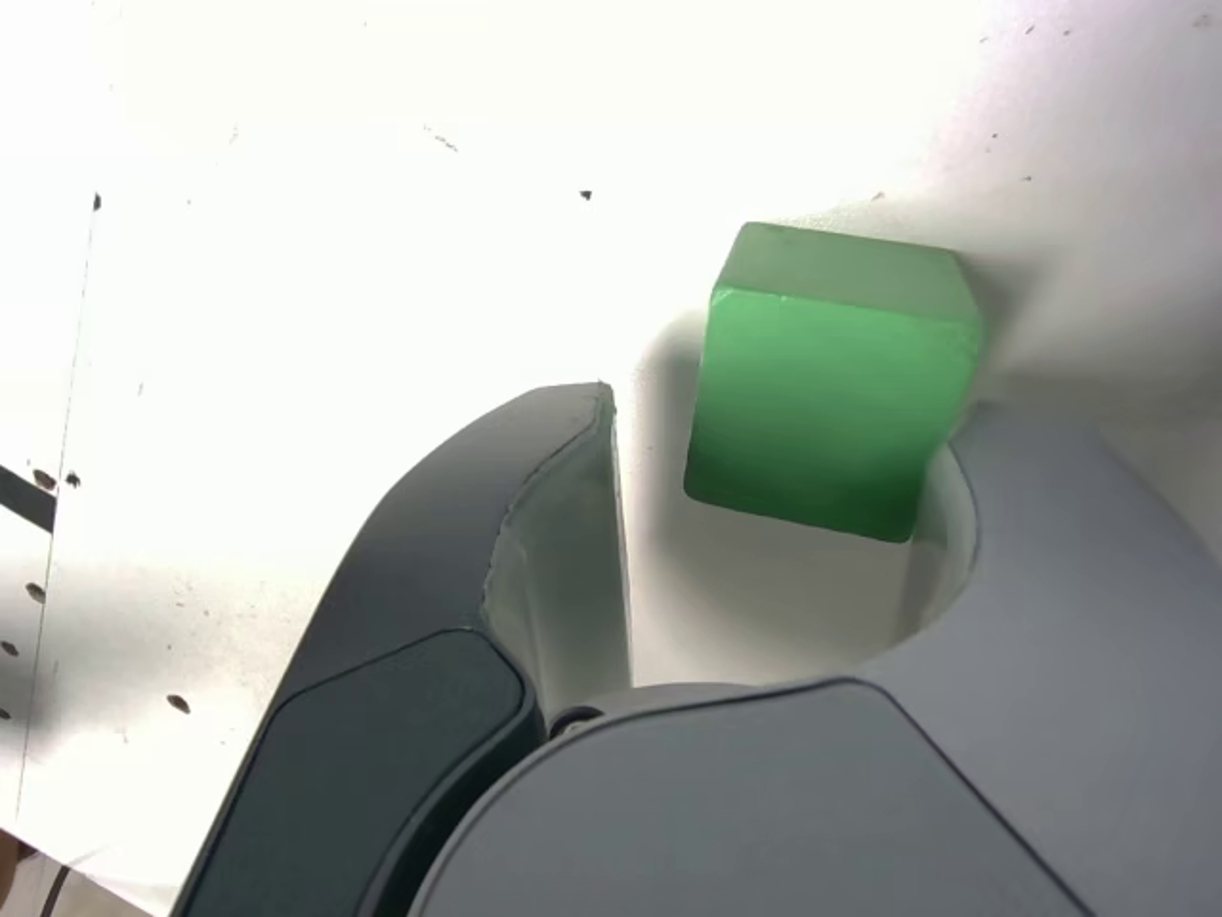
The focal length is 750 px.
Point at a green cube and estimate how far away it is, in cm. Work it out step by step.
Location: (842, 339)
Endpoints: (701, 361), (961, 402)
Apparent size = √((961 - 701)² + (402 - 361)²) = 263 px
Actual size ≈ 3.6 cm
Distance = focal length × actual size / apparent size = 750 × 3.6 / 263 = 10.3 cm
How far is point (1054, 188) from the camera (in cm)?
12.8
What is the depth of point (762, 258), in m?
0.119
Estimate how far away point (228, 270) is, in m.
0.184
